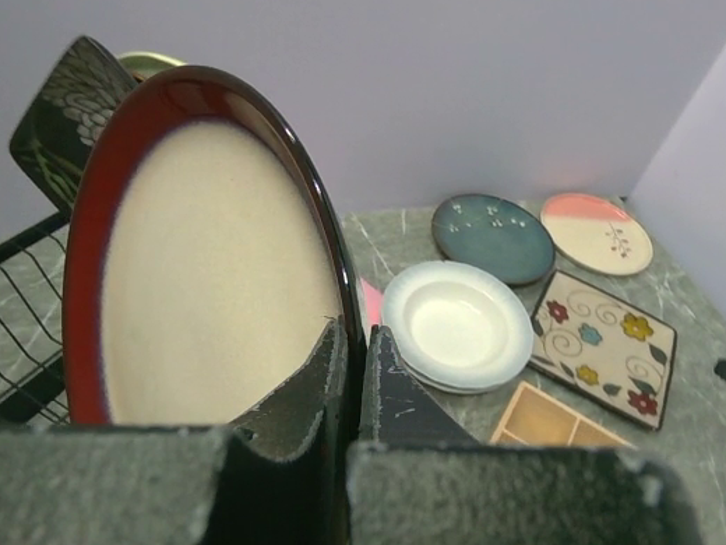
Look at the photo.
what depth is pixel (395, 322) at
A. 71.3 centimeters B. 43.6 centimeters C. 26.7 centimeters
A

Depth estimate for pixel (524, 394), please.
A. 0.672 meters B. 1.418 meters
A

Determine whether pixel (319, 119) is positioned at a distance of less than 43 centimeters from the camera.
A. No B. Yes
A

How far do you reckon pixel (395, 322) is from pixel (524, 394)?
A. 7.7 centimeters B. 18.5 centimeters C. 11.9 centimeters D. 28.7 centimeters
B

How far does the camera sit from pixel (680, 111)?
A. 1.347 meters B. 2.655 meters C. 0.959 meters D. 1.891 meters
C

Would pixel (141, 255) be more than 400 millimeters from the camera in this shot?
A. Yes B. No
B

